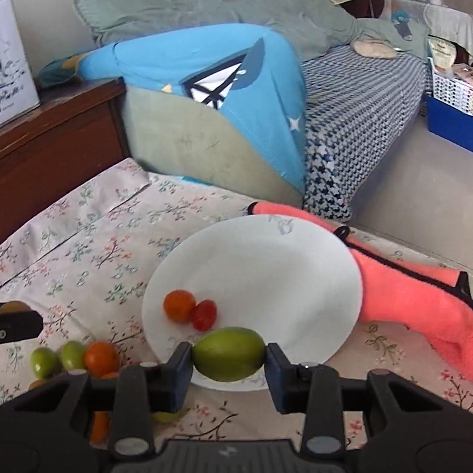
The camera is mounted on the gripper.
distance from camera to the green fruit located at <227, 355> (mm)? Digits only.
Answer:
133
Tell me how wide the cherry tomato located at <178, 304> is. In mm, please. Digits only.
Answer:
28
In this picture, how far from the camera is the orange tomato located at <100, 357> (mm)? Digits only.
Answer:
256
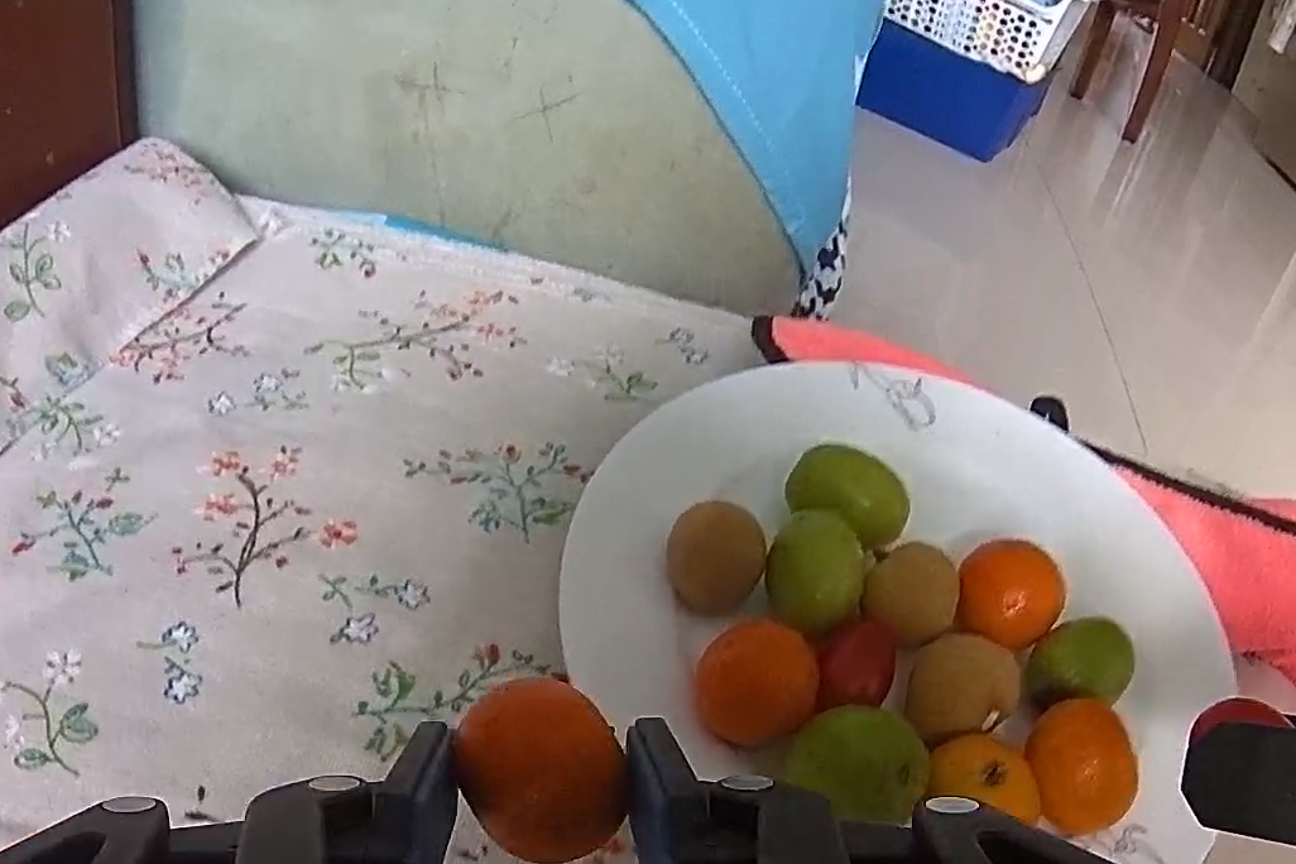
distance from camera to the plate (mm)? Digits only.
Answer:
295
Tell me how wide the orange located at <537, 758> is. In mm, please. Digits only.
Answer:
25
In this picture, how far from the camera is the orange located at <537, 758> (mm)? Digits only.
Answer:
139
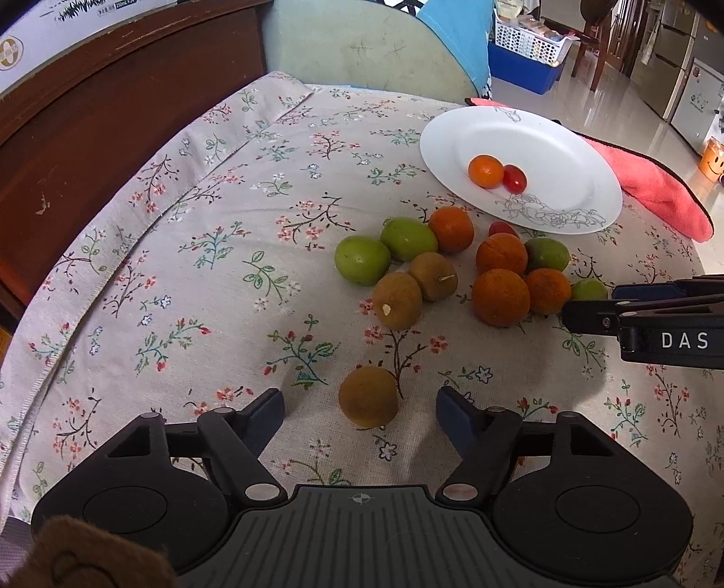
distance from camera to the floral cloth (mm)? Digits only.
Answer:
206
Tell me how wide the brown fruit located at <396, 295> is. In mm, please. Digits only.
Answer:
27
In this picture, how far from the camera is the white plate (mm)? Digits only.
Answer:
260
